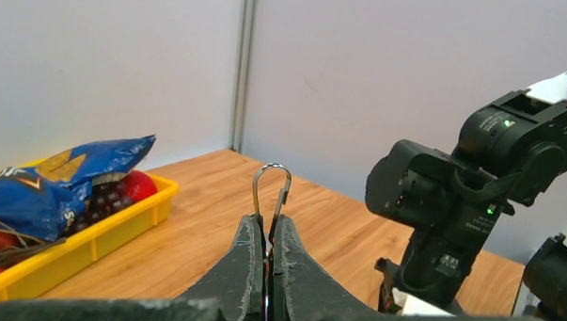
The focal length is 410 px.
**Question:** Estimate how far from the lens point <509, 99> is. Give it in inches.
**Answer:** 14.7in.

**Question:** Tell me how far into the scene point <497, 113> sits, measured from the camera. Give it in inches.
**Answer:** 14.1in.

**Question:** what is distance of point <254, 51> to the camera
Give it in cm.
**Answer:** 103.1cm.

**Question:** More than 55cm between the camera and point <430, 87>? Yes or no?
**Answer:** Yes.

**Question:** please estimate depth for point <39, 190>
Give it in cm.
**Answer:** 48.8cm.

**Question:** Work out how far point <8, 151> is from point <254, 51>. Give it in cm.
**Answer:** 59.4cm.

